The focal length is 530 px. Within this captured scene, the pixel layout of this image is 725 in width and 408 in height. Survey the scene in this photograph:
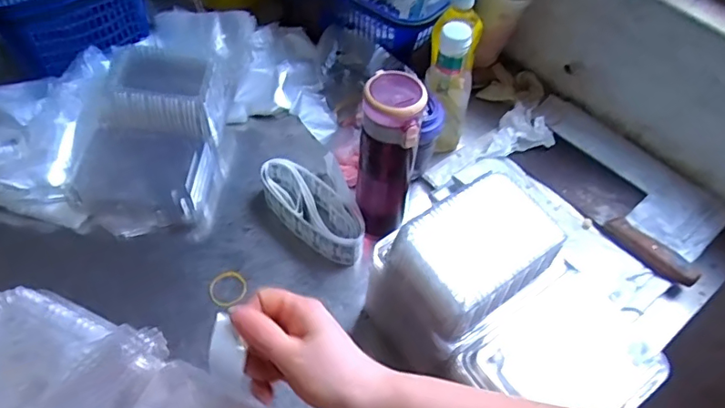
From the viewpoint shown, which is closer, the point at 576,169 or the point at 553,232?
the point at 553,232

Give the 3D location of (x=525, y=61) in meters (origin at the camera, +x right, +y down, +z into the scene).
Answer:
(0.272, -0.237, 0.881)

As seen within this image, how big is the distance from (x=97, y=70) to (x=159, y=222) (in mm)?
261

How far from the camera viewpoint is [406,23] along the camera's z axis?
0.765 m

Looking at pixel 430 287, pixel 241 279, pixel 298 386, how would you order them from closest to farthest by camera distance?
1. pixel 298 386
2. pixel 430 287
3. pixel 241 279

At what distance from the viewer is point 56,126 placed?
0.704 m

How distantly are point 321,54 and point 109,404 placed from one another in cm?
60.3

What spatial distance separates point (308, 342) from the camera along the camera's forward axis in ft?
1.163

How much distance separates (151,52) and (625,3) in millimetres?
664

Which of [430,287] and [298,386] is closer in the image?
[298,386]

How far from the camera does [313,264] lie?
0.711 m

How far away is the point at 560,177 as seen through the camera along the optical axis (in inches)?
30.99

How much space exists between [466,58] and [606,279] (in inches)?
13.08

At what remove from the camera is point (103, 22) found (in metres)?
0.769

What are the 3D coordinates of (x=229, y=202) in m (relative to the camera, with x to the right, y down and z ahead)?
(-0.186, -0.002, 0.738)

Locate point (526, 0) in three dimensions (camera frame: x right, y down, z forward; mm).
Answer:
(248, -308, 799)

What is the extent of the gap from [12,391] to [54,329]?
0.051 metres

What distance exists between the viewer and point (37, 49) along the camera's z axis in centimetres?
74.3

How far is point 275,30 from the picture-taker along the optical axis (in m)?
0.878

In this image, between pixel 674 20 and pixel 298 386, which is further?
pixel 674 20

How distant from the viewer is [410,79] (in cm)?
57.1

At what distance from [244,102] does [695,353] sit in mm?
826

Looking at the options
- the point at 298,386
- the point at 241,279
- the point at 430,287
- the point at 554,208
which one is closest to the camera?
the point at 298,386
